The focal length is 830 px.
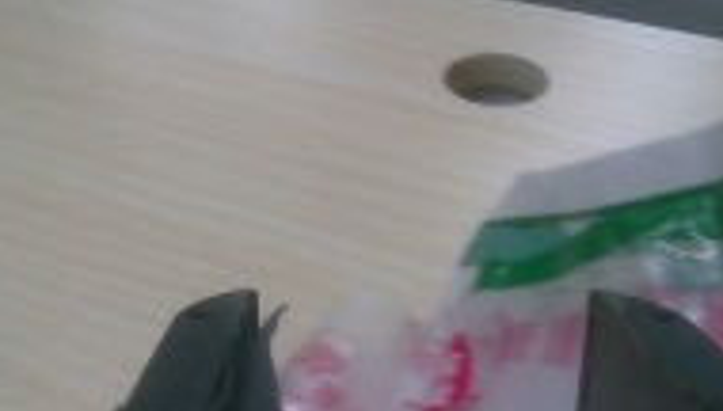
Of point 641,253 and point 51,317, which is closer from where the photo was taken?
point 641,253

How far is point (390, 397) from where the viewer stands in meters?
0.18

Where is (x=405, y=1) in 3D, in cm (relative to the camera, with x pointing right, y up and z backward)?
(2.4, 11.3, -47.9)

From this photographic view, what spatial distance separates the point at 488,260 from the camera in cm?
20.8

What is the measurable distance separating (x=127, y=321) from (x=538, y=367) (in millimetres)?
162

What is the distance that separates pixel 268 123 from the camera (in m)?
0.38

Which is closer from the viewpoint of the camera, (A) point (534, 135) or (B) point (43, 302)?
(B) point (43, 302)

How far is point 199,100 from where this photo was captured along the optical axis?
400mm

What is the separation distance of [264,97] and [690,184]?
257 millimetres

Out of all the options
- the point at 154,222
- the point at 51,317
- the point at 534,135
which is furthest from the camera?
the point at 534,135

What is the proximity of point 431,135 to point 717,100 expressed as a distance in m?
0.13

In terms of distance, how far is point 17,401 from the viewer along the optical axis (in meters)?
0.26

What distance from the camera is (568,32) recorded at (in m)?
0.44

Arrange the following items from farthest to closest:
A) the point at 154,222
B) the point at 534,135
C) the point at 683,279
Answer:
the point at 534,135, the point at 154,222, the point at 683,279

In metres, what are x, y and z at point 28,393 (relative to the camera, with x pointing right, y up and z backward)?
(-0.107, -0.061, -0.259)

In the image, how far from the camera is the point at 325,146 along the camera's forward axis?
1.201 ft

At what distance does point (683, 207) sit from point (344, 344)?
7.7 cm

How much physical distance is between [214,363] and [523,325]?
0.12 m

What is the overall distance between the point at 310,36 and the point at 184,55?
0.07 metres

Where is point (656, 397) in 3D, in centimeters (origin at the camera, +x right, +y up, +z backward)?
(2.9, -1.9, -8.1)

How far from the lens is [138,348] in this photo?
274mm

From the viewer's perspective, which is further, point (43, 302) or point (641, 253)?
point (43, 302)

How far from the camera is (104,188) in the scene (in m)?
0.35
